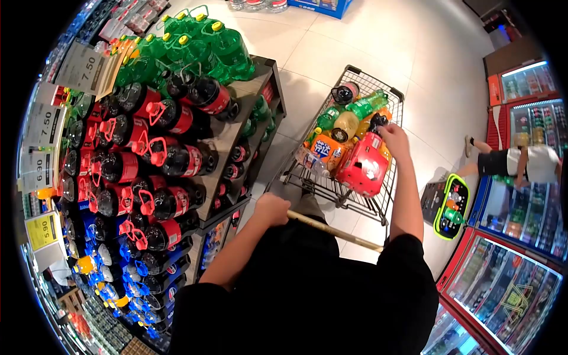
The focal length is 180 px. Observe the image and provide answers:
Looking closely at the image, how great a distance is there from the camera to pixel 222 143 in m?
0.68

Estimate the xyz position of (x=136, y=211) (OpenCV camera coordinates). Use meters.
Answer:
(-0.579, 0.078, 0.473)

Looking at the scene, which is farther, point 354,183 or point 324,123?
point 324,123

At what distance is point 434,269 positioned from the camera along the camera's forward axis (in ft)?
5.01

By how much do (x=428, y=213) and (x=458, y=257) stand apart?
87.5cm

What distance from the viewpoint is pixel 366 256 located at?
0.56 m

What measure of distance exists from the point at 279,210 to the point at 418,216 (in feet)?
1.36

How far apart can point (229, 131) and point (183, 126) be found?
0.711 ft

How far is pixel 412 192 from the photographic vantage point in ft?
1.40

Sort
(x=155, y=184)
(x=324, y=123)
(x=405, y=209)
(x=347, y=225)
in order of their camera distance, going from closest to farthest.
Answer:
1. (x=405, y=209)
2. (x=155, y=184)
3. (x=324, y=123)
4. (x=347, y=225)

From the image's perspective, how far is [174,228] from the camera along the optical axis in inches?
20.48

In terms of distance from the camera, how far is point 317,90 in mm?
1444

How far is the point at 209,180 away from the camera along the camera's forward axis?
0.69m

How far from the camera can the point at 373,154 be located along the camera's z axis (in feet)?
2.13

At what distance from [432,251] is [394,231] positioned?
1772 millimetres

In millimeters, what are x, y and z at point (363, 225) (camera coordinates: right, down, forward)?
(591, 313, 1506)

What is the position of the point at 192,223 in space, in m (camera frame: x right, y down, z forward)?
(-0.424, 0.136, 0.661)

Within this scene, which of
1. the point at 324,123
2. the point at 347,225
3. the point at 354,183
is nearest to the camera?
the point at 354,183

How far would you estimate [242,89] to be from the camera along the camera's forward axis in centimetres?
65.3

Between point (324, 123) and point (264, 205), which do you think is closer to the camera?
point (264, 205)

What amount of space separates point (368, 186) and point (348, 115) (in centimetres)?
36.4

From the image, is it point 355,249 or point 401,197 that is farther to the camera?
point 355,249

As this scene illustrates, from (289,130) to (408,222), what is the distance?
1288mm
